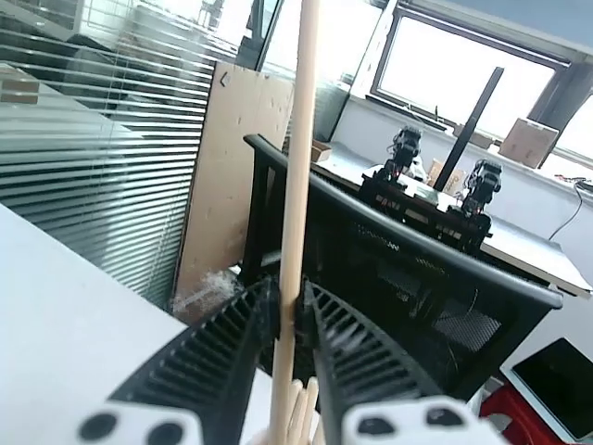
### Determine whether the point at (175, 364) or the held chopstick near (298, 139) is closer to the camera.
The point at (175, 364).

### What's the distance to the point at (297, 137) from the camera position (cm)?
12.6 cm.

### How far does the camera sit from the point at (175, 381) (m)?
0.088 m.

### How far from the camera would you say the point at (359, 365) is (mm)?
93 mm.

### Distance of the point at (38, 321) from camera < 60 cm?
Yes.

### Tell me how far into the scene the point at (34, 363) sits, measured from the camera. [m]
0.369 m.

